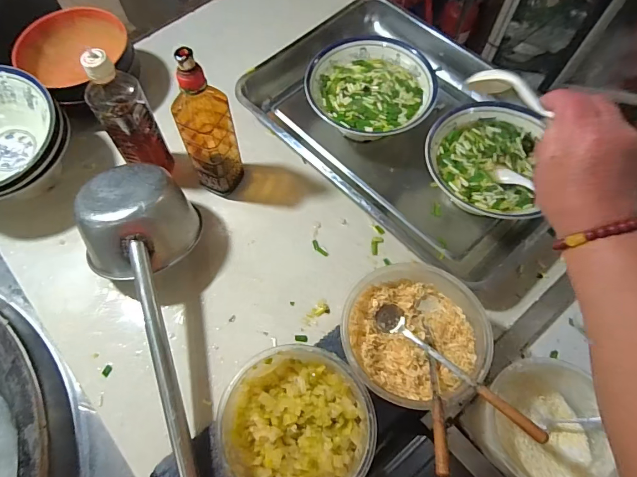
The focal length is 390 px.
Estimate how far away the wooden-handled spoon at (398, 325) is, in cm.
40.7
